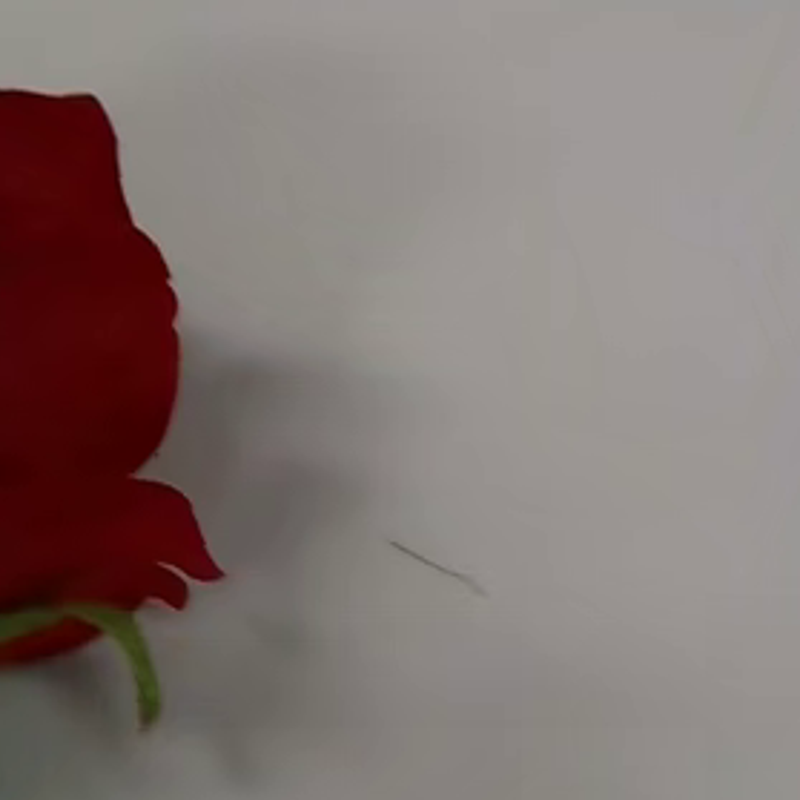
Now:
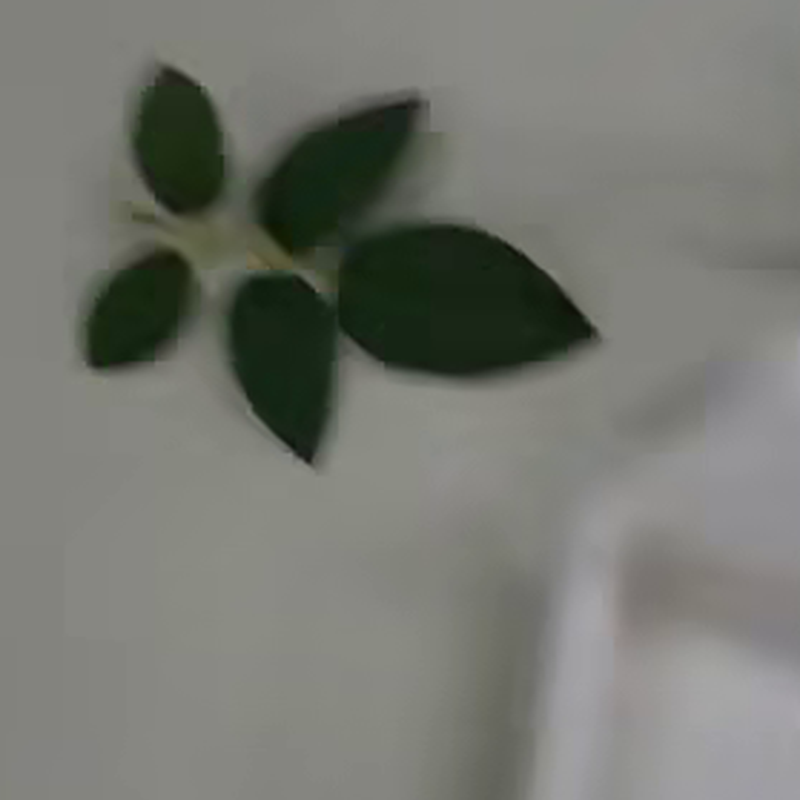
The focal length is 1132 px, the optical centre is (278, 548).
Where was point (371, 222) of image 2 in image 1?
out of view
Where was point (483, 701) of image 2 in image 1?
out of view
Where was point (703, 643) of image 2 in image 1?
out of view
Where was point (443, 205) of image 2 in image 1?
out of view
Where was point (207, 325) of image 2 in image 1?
out of view
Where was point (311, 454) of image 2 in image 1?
out of view
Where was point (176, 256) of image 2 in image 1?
out of view
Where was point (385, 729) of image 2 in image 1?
out of view
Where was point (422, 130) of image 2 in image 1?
out of view
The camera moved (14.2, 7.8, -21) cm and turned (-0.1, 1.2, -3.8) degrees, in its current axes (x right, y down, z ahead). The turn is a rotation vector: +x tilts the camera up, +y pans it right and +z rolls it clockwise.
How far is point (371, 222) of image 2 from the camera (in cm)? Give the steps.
Match in image 1: out of view, so can't triangulate
Estimated depth ≈ 33.5 cm
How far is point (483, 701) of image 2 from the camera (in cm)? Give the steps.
Match in image 1: out of view, so can't triangulate
Estimated depth ≈ 30.8 cm
